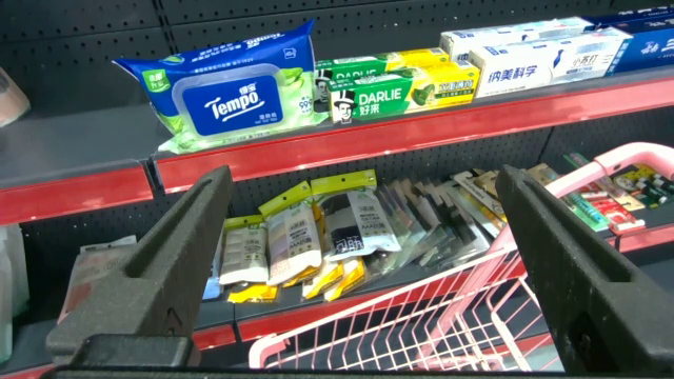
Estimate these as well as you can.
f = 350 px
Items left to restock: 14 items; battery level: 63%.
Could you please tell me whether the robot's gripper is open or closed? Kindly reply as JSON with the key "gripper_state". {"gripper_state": "open"}
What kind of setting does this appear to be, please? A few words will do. A store aisle with shelves
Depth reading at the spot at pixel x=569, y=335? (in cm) Somewhere near 9 centimeters.
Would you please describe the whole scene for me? Dark shelves with red front edges hold packaged goods, including a blue and green Tempo pack and several toothpaste-style boxes on the upper level. Below, many small packets are lined up and leaning on one another. A pink wire cart stands in front of the shelves, and dark gripper jaws reach in from the bottom of the view.
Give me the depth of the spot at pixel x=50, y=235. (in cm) That's 75 centimeters.
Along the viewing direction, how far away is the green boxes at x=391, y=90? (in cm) 43 centimeters.
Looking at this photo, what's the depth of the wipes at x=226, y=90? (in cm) Roughly 37 centimeters.
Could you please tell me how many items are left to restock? There are 14 items left to restock.
